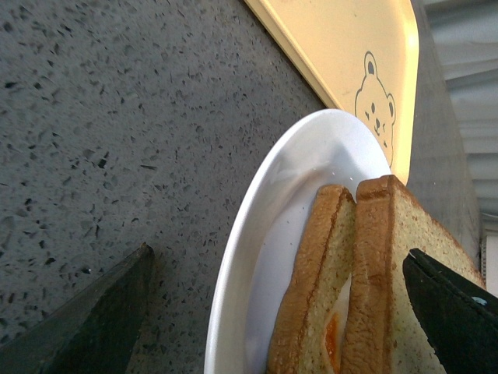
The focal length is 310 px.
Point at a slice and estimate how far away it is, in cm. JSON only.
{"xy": [324, 257], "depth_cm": 15.7}
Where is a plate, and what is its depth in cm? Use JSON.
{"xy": [329, 147], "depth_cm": 15.3}
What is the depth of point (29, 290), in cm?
7.9
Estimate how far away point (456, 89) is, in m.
0.64
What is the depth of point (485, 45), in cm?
51.2
